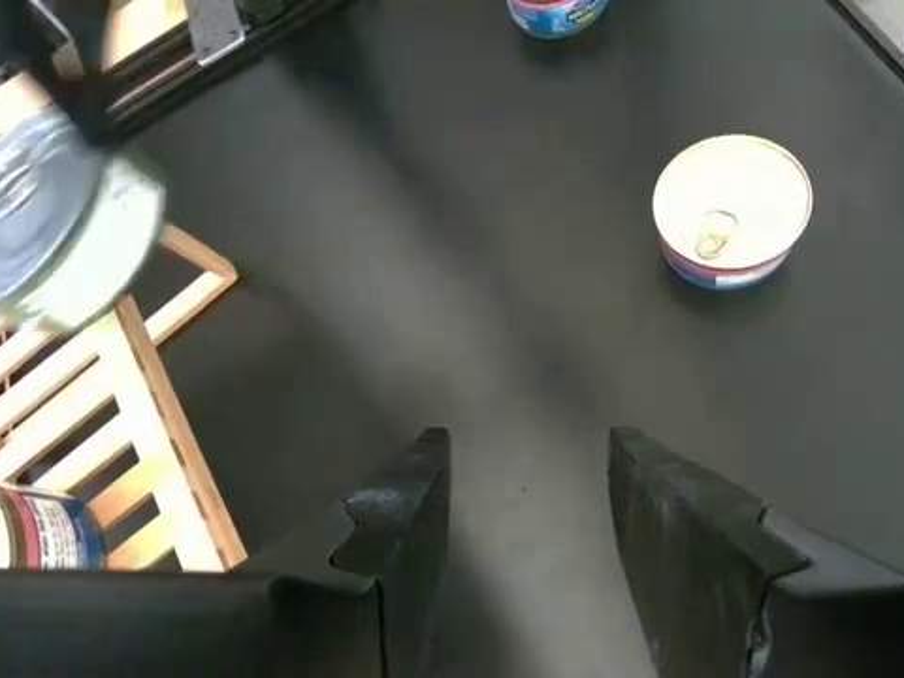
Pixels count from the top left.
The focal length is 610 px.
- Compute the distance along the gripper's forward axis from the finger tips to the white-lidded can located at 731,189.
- 26.0 cm
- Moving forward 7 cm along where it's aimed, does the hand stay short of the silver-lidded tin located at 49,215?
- yes
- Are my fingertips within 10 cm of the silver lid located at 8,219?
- no
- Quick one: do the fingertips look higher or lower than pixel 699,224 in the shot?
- lower
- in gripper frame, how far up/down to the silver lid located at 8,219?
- up by 2.3 cm
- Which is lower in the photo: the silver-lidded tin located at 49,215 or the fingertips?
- the fingertips
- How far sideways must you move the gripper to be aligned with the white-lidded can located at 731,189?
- right by 13.3 cm
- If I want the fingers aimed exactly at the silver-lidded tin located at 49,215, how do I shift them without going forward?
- left by 16.4 cm, up by 2.5 cm
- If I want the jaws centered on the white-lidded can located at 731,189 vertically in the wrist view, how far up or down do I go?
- up by 2.0 cm
